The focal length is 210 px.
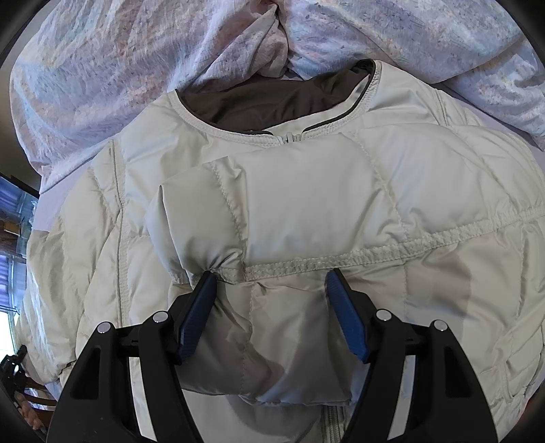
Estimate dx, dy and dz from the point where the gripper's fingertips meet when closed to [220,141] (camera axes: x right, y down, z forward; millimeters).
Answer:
(-40, -97, 21)

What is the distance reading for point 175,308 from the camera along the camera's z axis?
78 millimetres

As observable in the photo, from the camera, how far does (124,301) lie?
121 millimetres

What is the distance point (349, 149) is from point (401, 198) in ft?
0.144

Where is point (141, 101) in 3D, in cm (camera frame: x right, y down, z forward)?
(-15.0, -13.6, 17.8)

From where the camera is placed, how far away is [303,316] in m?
0.100

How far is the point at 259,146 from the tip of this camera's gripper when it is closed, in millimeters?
92

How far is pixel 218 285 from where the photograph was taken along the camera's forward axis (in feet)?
0.362

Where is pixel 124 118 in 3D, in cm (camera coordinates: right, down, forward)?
(-18.2, -12.5, 18.9)

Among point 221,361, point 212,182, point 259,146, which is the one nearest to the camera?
point 221,361

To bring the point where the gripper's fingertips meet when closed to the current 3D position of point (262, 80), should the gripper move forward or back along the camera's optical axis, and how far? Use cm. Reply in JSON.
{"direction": "forward", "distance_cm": 5.3}

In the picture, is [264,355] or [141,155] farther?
[141,155]

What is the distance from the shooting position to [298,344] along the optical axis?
0.094 m

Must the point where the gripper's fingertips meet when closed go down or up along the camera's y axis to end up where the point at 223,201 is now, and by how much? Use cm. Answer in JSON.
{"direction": "up", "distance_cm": 4.7}

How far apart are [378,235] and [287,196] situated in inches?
2.21

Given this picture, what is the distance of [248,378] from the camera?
0.086 metres

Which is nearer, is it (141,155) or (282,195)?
(282,195)

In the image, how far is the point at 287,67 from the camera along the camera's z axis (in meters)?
0.181

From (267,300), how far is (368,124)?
0.140 metres

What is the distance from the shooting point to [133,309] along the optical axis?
0.385 feet

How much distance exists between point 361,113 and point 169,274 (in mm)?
185

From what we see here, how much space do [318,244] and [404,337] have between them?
6.7cm

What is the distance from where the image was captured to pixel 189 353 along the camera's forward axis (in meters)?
0.064

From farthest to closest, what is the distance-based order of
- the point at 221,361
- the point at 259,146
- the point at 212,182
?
the point at 259,146 > the point at 212,182 > the point at 221,361

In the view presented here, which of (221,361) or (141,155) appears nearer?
(221,361)

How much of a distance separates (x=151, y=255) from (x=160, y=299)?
1.27 inches

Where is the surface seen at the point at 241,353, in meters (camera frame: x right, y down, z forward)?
(-0.016, 0.069, 0.093)
